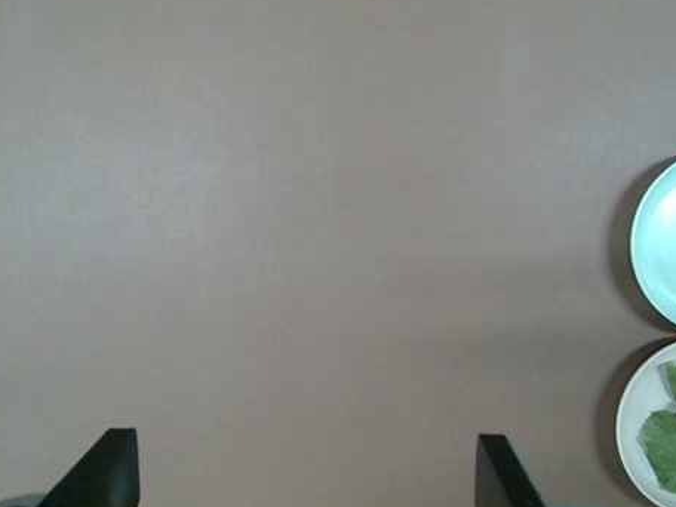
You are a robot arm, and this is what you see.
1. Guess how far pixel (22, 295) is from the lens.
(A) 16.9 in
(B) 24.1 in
(B) 24.1 in
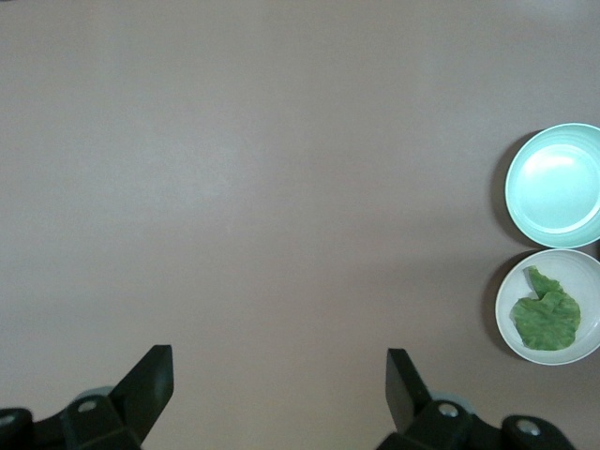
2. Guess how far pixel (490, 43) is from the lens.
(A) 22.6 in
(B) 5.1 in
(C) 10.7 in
(A) 22.6 in
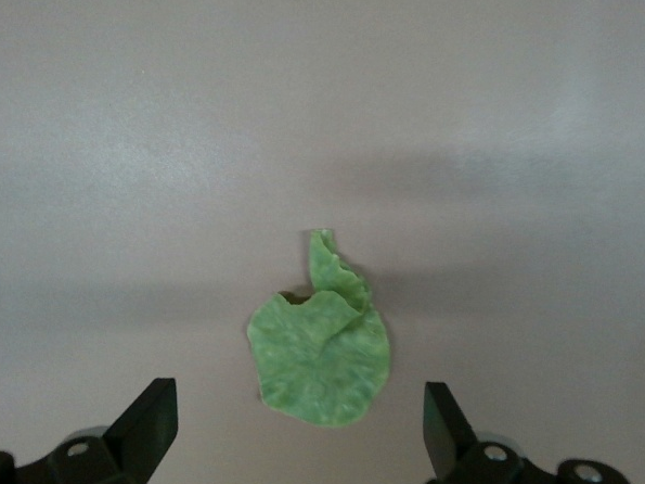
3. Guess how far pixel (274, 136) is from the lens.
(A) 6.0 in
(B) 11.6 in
(B) 11.6 in
